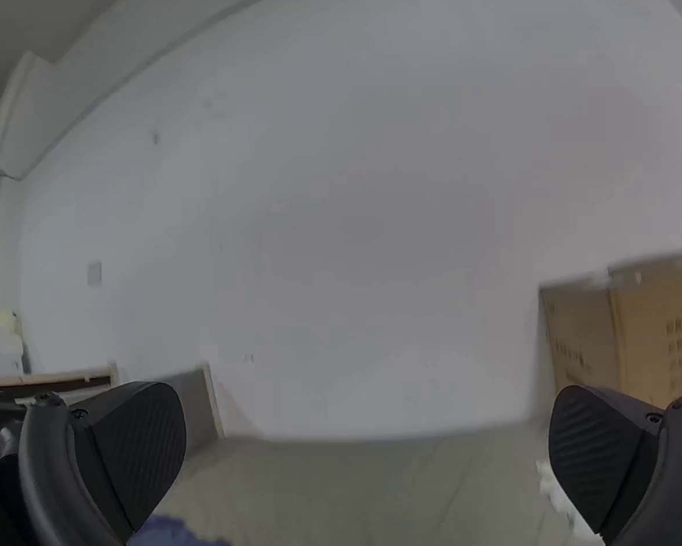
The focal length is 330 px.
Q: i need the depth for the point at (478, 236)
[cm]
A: 114.4 centimeters
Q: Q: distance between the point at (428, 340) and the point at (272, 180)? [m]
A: 0.999 meters
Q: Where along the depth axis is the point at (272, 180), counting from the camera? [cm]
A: 149.4 centimeters
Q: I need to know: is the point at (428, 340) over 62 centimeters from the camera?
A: yes
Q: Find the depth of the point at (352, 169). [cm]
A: 134.8 centimeters
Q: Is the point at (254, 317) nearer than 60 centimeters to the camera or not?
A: no
